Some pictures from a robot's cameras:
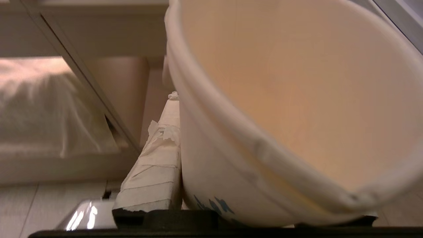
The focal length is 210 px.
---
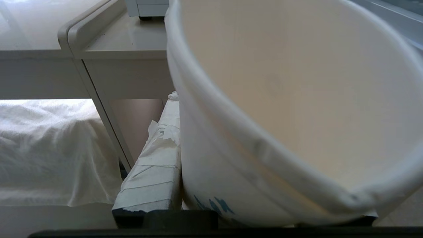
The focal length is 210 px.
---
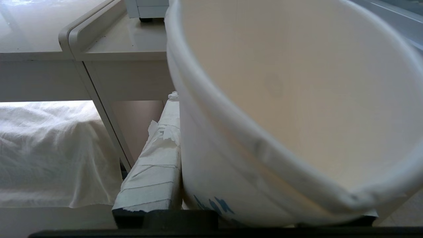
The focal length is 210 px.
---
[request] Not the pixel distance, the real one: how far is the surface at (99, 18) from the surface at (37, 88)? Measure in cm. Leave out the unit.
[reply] 17.3
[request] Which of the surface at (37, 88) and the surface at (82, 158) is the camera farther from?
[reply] surface at (82, 158)
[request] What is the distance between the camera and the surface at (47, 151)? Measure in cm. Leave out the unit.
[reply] 64.7
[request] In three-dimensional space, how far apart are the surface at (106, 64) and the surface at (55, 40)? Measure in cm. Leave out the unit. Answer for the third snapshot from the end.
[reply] 14.2
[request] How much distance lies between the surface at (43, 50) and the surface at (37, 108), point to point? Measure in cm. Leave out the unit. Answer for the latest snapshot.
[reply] 46.0
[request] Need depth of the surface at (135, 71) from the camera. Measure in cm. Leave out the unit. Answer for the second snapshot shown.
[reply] 36.7
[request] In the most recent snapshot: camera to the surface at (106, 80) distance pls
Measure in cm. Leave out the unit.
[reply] 38.4
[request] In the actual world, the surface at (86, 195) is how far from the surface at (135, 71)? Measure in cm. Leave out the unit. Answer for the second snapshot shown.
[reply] 51.4
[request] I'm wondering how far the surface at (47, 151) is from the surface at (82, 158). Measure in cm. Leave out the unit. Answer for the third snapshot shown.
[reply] 11.0
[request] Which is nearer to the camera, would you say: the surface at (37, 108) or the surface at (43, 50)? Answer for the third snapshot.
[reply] surface at (43, 50)
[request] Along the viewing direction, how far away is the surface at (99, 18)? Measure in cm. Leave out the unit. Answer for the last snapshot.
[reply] 39.3
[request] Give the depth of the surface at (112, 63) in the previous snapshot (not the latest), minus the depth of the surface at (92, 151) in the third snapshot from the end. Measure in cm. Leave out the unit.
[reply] -34.4
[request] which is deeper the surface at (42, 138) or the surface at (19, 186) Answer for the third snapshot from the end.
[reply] surface at (19, 186)
